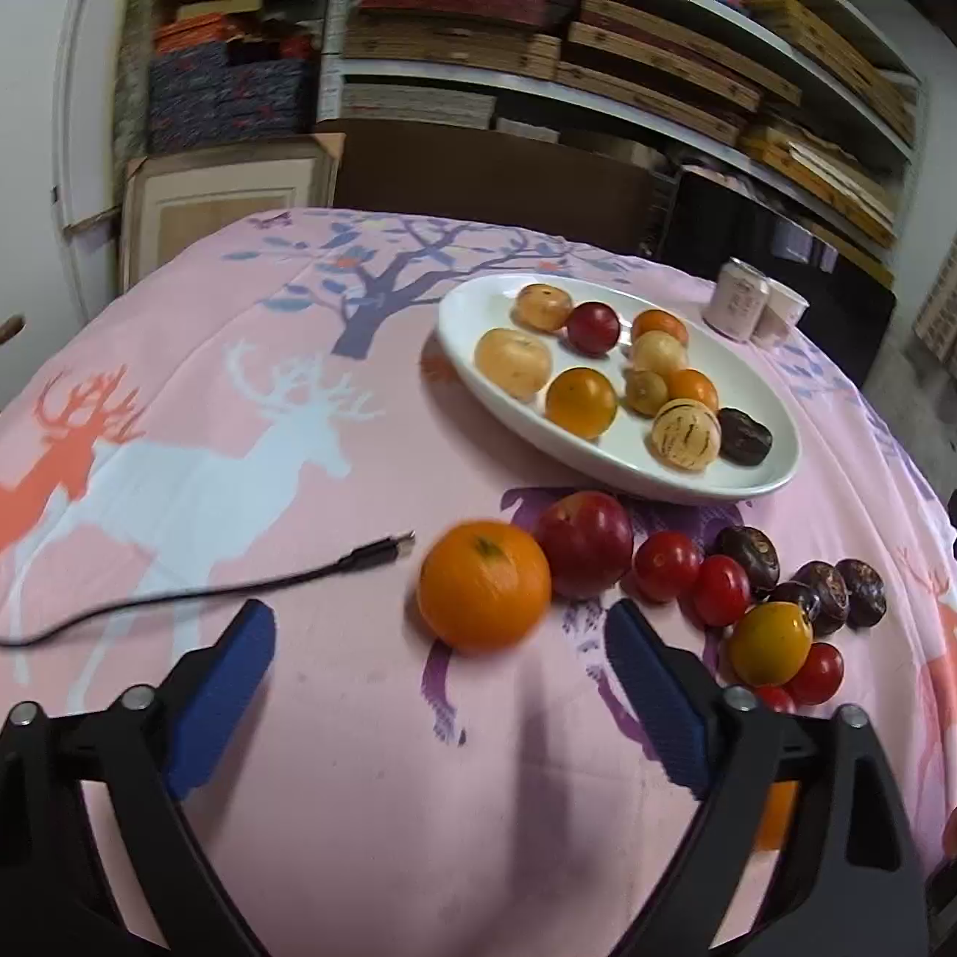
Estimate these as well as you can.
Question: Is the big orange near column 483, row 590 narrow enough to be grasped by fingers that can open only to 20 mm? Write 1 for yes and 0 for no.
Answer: 0

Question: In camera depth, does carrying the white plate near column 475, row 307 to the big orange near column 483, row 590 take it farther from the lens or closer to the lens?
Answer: closer

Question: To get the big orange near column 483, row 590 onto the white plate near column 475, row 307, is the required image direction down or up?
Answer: up

